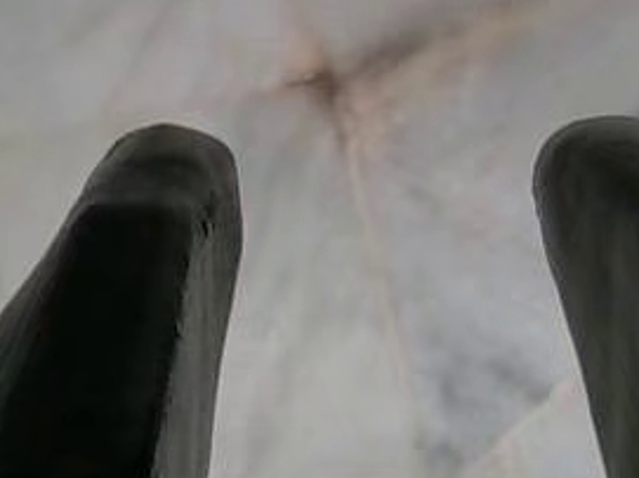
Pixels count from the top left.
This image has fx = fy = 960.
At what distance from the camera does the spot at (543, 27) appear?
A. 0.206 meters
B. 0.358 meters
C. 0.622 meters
C
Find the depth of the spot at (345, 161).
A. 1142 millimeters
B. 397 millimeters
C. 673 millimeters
C
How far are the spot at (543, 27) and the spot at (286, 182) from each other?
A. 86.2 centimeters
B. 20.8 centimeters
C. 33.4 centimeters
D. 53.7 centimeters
B
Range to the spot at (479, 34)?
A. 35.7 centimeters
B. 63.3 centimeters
B
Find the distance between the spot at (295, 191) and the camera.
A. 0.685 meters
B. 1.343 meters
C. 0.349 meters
A
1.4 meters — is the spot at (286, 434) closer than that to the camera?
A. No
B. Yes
B
